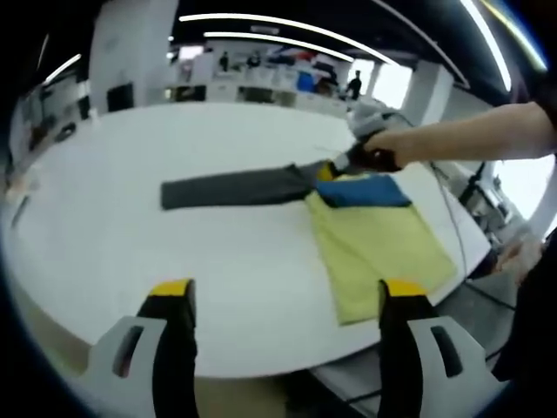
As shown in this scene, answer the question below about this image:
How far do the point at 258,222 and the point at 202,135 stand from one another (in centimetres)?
41.2

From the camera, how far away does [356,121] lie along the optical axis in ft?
0.960

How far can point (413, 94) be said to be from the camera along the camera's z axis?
3.090m

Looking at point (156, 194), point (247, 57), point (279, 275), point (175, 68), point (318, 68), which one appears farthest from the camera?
point (247, 57)

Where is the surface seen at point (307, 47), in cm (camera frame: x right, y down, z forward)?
(69.3, -495.0, 431.2)

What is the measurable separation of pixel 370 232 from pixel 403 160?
158 mm

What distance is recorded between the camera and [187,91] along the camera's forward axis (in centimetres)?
288.3

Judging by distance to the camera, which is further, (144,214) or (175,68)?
(175,68)

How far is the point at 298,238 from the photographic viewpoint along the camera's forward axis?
30.7cm

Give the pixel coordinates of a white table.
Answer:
(104, 226)

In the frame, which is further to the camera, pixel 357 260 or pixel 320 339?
pixel 357 260

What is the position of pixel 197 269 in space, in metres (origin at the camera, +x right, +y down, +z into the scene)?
(-0.122, 0.092, 0.225)

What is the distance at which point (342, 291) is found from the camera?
0.794 ft

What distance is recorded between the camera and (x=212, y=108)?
32.26 inches

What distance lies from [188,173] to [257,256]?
10.03 inches

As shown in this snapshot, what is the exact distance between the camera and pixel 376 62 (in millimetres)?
3990

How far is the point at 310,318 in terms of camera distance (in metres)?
0.206

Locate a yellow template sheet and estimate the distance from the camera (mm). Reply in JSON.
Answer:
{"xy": [383, 252], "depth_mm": 310}

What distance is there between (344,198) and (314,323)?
0.937 ft
